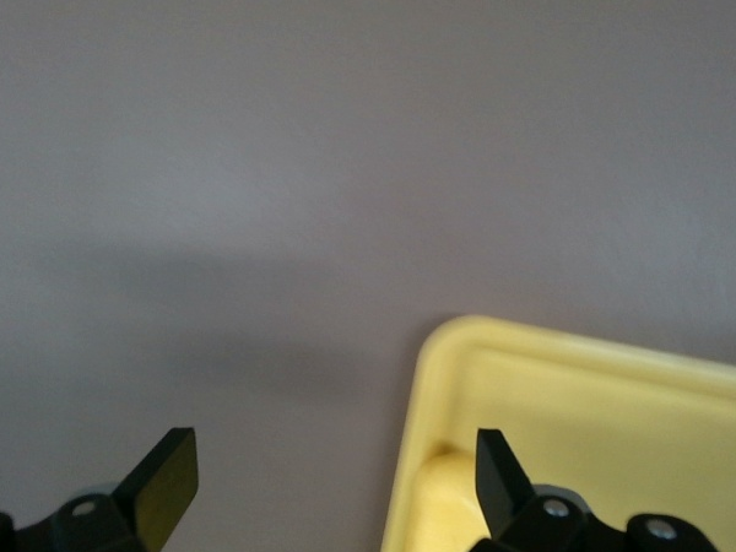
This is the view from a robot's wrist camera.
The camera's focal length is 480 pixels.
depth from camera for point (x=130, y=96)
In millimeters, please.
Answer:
372 millimeters from the camera.
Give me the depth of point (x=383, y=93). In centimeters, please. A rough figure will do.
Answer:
33 centimeters or so.
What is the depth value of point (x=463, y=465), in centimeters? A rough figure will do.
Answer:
30 centimeters.
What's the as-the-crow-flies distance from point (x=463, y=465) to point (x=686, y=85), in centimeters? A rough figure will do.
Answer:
Roughly 28 centimeters in a straight line.
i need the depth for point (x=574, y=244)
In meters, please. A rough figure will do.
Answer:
It's about 0.31 meters away.
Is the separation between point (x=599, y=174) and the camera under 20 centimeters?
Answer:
no
